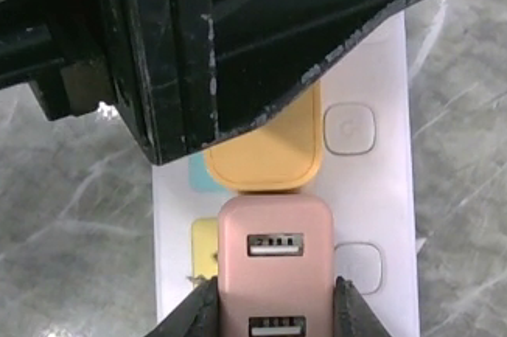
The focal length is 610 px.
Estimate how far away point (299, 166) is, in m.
0.139
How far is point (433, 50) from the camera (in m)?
0.215
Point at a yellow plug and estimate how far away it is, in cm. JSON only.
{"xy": [279, 156], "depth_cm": 13.8}
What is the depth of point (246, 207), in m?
0.137
